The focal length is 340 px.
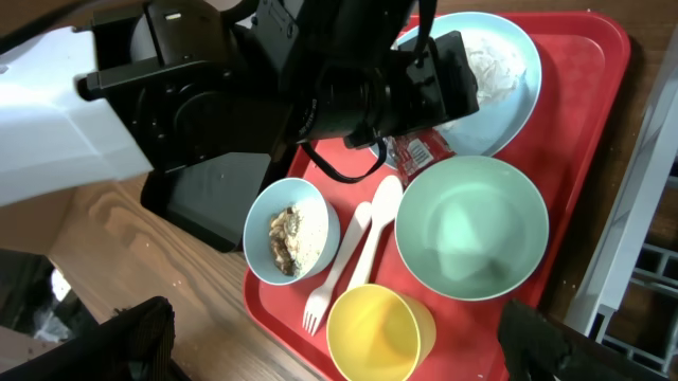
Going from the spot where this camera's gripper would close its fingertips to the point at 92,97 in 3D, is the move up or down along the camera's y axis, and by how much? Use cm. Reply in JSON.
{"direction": "up", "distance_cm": 7.3}

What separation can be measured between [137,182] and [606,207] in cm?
72.8

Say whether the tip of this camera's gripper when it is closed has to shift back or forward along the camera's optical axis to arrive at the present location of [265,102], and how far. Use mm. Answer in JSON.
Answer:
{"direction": "forward", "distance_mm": 77}

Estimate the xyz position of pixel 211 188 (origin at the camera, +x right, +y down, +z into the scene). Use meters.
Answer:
(-0.194, -0.001, 0.538)

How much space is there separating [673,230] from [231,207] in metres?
0.47

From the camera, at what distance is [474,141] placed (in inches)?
13.31

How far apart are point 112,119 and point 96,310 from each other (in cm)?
64.1

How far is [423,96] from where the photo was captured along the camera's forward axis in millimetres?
259

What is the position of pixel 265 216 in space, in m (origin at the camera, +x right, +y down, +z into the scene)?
(-0.085, 0.032, 0.415)

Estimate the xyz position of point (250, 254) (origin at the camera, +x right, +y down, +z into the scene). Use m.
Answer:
(-0.098, 0.075, 0.395)

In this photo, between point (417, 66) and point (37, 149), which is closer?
point (37, 149)

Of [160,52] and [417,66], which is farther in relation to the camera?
[417,66]

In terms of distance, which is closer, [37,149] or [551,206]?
[37,149]

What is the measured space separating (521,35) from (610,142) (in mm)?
125

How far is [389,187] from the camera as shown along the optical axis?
1.190 ft

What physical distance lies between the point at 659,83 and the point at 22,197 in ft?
1.37

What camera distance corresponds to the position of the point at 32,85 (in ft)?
0.46

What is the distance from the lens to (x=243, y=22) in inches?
7.45

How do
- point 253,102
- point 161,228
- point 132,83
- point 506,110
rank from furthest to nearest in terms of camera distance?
1. point 161,228
2. point 506,110
3. point 253,102
4. point 132,83

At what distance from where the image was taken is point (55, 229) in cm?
81.5

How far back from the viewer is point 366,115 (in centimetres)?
23.3

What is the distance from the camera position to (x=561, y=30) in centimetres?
32.0

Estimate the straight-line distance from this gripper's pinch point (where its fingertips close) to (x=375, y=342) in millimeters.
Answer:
242

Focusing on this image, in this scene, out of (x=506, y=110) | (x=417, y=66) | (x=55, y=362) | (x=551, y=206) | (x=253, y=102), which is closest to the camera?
(x=55, y=362)

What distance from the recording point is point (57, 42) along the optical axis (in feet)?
0.52

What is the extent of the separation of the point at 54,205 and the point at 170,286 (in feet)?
1.63

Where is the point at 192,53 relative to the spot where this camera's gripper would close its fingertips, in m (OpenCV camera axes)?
(-0.062, -0.095, 0.055)
